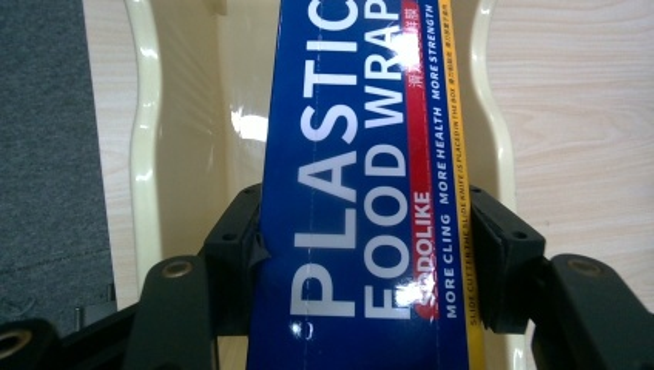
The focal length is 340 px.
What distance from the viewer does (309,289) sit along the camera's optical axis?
0.078 metres

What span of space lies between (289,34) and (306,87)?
2.1 centimetres

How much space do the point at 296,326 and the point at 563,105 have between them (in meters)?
0.381

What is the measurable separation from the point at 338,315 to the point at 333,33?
0.266 feet

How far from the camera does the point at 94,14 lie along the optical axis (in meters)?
0.269

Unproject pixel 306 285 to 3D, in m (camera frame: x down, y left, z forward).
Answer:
(0.024, 0.005, 0.079)

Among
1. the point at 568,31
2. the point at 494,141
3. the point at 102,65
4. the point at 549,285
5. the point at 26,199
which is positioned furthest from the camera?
the point at 26,199

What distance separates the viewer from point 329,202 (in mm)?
85

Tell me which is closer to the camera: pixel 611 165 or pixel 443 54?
pixel 443 54

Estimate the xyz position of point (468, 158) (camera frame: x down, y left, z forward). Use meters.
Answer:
(-0.015, -0.075, 0.179)

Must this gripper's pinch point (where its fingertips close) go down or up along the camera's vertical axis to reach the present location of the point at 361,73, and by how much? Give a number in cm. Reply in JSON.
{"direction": "up", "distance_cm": 4.0}

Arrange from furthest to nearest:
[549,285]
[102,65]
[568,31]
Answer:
[568,31] → [102,65] → [549,285]

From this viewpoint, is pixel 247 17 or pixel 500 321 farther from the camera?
pixel 247 17

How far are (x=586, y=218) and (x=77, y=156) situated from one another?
1.107 m

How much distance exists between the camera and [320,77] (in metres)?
0.096

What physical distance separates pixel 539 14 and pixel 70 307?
1193 millimetres

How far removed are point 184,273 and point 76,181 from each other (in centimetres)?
106.5

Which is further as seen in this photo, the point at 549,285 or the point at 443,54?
the point at 443,54

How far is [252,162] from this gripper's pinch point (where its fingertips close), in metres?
0.190

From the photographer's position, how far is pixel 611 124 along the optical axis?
35.0cm

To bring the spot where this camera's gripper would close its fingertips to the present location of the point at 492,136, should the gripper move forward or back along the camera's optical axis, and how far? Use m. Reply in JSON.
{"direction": "forward", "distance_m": 0.048}

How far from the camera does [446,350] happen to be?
7.4 cm

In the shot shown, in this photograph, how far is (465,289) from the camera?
0.258 ft

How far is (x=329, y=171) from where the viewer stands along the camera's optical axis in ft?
0.288

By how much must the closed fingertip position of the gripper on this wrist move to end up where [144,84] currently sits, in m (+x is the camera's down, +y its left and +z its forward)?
(-0.051, 0.088, 0.029)

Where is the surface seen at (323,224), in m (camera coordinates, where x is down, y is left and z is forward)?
(0.010, 0.001, 0.083)

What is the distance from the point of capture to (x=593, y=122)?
346mm
